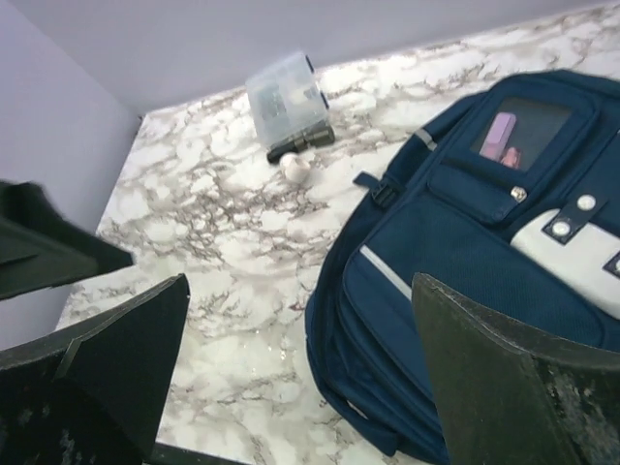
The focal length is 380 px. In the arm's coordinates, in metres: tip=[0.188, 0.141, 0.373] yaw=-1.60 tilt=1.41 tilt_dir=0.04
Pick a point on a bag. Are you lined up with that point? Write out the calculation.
Bag: at (483, 252)
Spot straight below the gripper: (413, 384)
Gap right in the picture ~ 0.088 m
Gap up in the picture ~ 0.117 m
Picture right, in the arm's axes = (cos(yaw), sin(yaw)) = (cos(-1.60), sin(-1.60)) = (-0.029, -1.000)
Picture up, in the arm's axes = (-sin(yaw), cos(yaw)) = (1.000, -0.029)
Move = gap right * picture right + gap up * picture up = 0.088 * (-0.029, -1.000) + 0.117 * (1.000, -0.029) = (0.114, -0.091) m
New position = tip + move = (0.188, 0.141) + (0.114, -0.091) = (0.302, 0.050) m
Length of the move = sqrt(0.114**2 + (-0.091)**2) = 0.146 m
Lined up (within 0.02 m)? 0.146 >= 0.02, so no
